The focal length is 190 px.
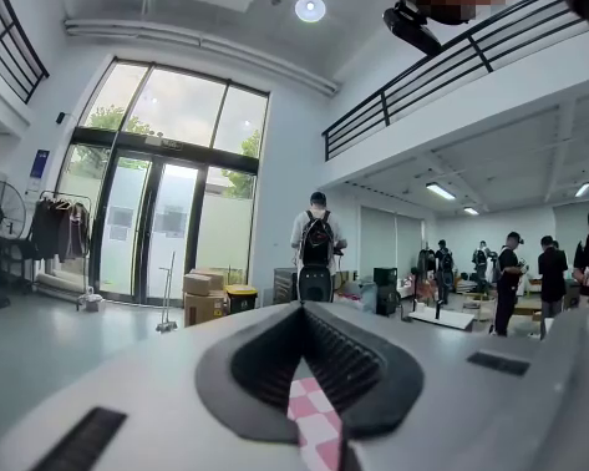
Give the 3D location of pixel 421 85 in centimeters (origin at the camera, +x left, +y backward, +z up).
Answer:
(-169.4, -169.7, 192.3)

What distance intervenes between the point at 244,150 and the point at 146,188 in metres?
1.83

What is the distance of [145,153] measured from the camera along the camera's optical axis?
95.02 inches

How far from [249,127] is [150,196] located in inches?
86.68

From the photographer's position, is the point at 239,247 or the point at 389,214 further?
the point at 389,214

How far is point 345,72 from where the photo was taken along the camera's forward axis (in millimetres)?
2973

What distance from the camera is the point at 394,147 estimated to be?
2.06m

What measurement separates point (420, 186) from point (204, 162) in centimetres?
441.7

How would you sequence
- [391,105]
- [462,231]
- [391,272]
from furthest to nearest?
[462,231] > [391,272] > [391,105]

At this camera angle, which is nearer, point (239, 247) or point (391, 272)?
point (239, 247)

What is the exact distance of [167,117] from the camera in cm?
256.7

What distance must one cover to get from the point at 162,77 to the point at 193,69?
65.5 centimetres

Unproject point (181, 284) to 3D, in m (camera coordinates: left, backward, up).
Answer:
(1.795, -2.744, -0.824)

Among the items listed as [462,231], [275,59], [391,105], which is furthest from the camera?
[462,231]

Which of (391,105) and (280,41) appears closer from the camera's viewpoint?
(391,105)

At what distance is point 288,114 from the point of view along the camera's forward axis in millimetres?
3318

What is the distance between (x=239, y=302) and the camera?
2367mm

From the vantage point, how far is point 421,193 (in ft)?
13.29

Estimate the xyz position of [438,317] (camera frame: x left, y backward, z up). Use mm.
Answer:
(-1369, -1499, -827)

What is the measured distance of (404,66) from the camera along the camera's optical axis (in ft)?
6.22

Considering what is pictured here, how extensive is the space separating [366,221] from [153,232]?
168.62 inches

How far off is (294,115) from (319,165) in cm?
118.9

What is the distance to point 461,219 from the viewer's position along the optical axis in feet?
16.05
